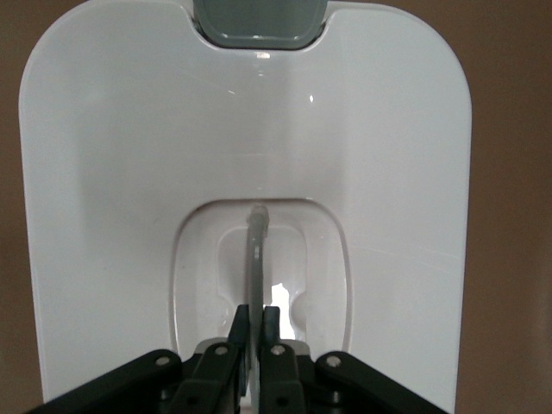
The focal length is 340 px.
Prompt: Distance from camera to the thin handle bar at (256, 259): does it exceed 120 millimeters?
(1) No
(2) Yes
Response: 2

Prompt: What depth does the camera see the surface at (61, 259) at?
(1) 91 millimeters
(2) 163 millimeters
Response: 2

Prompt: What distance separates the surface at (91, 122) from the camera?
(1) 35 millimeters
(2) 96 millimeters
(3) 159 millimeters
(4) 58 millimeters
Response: 3

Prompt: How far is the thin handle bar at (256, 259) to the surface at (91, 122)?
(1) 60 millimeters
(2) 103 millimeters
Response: 2

